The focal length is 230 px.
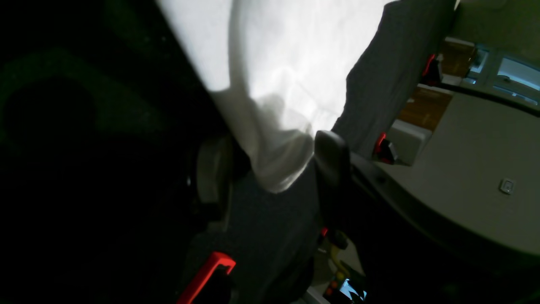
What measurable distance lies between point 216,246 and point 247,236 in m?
0.04

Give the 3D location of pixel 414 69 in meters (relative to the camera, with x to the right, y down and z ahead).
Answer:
(0.302, -0.174, 0.485)

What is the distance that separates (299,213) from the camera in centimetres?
29.5

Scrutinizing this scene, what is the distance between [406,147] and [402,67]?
1657 millimetres

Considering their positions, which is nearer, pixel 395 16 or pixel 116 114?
pixel 116 114

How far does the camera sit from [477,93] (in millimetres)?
739

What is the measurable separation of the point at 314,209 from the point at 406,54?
285 mm

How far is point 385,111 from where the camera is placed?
44.0cm

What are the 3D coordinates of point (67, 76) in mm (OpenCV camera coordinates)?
(-53, -20, 60)

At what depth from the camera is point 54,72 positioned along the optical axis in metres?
0.06

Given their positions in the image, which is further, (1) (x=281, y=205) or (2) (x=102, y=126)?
(1) (x=281, y=205)

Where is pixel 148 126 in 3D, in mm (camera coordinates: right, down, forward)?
(-45, -10, 84)

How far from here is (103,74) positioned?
2.60 inches

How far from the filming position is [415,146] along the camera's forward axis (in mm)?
1740

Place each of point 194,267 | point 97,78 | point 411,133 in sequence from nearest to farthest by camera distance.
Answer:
point 97,78
point 194,267
point 411,133

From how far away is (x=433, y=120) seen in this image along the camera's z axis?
5.519ft

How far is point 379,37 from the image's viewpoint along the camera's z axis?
228 mm

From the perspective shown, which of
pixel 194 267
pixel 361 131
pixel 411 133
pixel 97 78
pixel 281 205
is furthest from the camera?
pixel 411 133

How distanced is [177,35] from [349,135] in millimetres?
279

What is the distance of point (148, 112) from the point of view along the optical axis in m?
0.08

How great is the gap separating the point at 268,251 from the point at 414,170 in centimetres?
190.5

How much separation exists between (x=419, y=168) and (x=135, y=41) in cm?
211.0
